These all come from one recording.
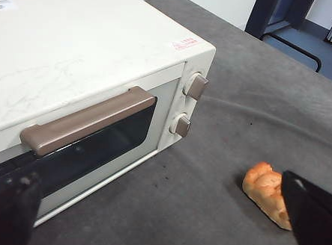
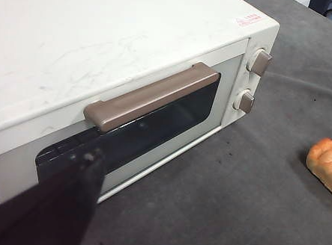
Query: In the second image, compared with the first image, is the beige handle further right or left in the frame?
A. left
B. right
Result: B
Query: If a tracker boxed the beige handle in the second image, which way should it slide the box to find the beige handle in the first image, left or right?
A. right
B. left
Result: B
